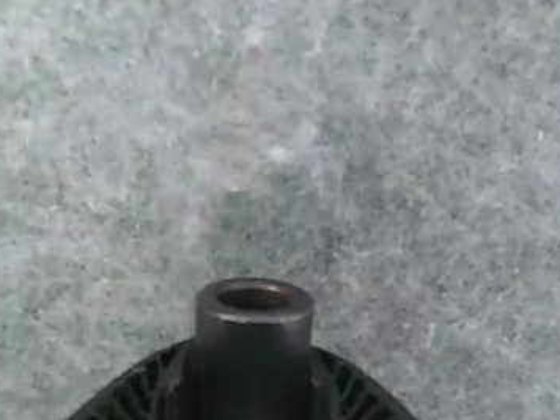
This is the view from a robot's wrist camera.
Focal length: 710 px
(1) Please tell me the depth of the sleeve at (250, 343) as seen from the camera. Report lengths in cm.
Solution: 10.8 cm
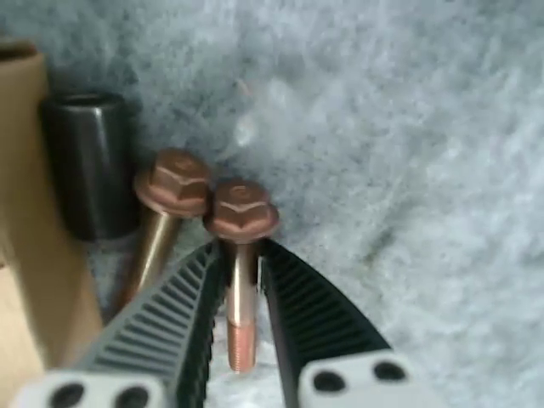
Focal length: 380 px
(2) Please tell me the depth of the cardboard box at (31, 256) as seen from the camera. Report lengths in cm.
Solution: 9.2 cm
